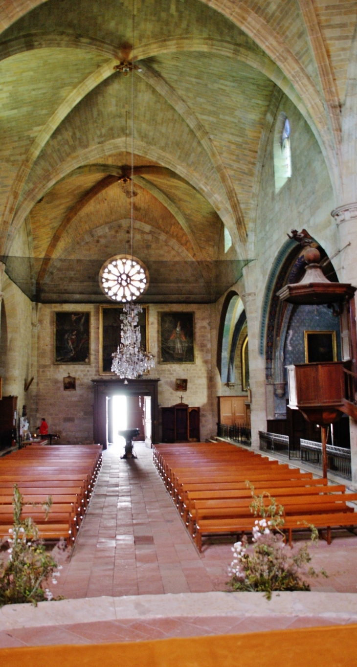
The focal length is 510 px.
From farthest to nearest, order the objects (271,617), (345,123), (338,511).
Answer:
(345,123) > (338,511) > (271,617)

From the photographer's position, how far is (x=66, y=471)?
9891mm

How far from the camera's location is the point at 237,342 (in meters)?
22.3

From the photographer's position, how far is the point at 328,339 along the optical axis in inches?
614

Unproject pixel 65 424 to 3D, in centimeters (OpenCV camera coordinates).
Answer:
(-487, 392, 2214)

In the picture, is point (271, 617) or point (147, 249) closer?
point (271, 617)

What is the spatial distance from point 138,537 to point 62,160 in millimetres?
12973

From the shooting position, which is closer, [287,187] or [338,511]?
[338,511]

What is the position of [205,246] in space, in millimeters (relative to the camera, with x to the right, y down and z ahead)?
(1178, -3859, 22641)

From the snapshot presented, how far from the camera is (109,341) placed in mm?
22734

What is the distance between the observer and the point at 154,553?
650cm

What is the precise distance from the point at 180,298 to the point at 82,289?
438 cm

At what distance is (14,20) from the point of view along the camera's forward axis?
963 centimetres

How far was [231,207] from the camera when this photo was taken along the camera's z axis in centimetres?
1634

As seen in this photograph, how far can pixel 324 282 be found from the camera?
8.36 metres

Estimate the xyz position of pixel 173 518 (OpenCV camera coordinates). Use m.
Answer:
(-0.09, 3.08, 8.53)

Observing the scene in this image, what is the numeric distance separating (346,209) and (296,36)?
3732 millimetres

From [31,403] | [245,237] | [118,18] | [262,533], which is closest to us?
[262,533]

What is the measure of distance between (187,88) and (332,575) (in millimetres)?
13273

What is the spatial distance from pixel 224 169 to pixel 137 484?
31.8 ft

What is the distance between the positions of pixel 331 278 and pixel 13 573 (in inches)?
417

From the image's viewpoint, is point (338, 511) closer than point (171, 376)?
Yes

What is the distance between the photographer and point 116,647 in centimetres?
232
